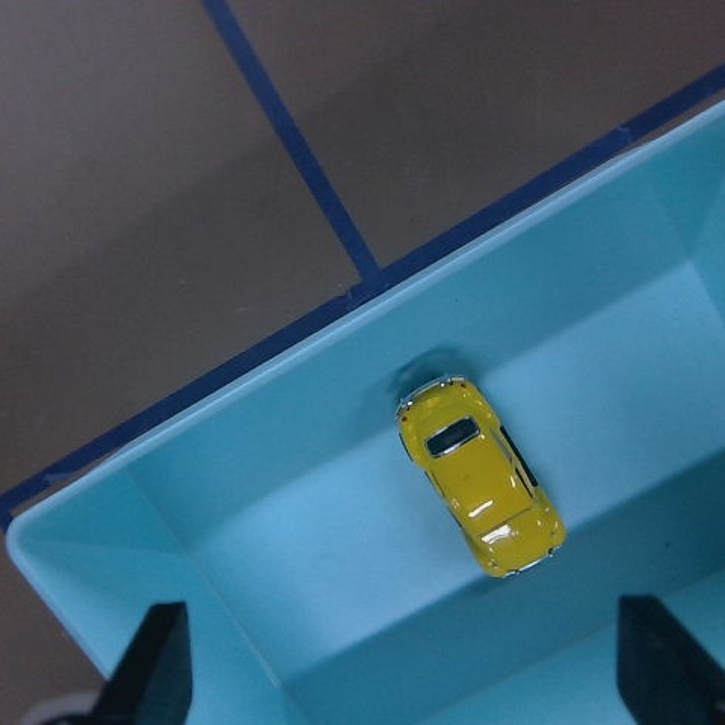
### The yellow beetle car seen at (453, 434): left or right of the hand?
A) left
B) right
B)

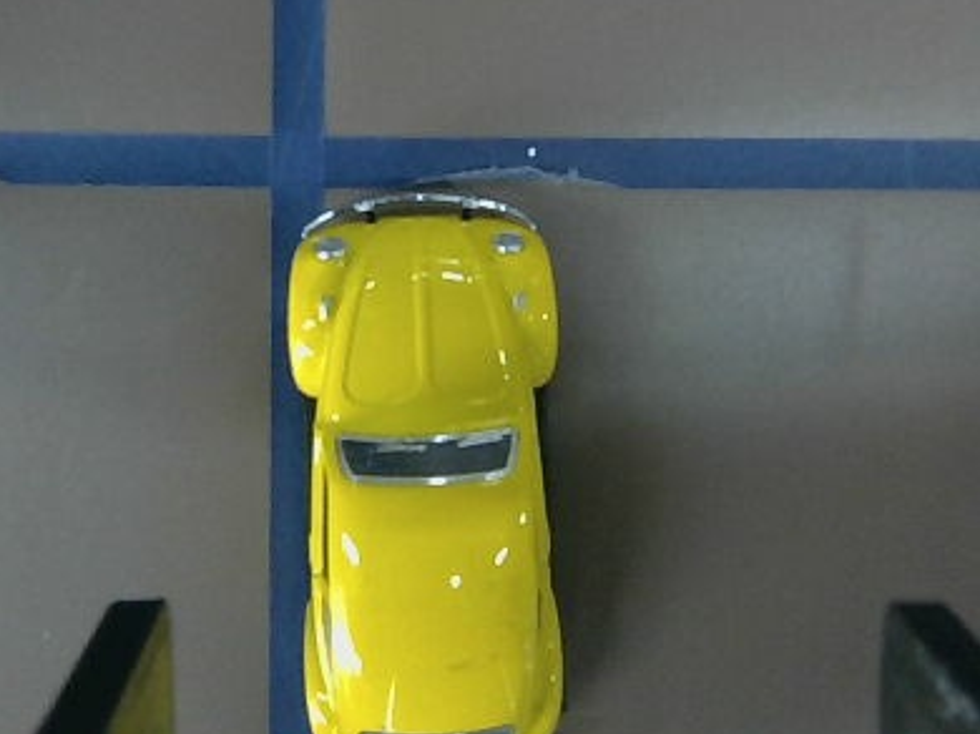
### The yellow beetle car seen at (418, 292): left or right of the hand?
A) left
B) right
A)

